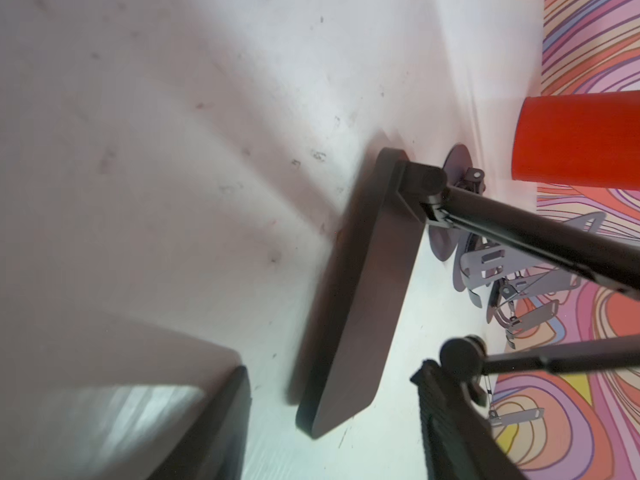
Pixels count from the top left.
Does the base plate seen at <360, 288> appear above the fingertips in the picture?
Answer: Yes.
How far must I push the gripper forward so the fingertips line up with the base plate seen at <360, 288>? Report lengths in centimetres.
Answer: Moving straight along its axis, the tool tip reaches the level of the base plate seen at <360, 288> after 3.3 centimetres.
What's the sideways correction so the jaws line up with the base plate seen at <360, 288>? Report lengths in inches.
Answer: I need to move sideways to line up with the base plate seen at <360, 288>, and the move is 0.6 inches to the right.
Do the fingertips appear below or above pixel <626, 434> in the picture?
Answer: The fingertips appear above pixel <626, 434> in the picture.
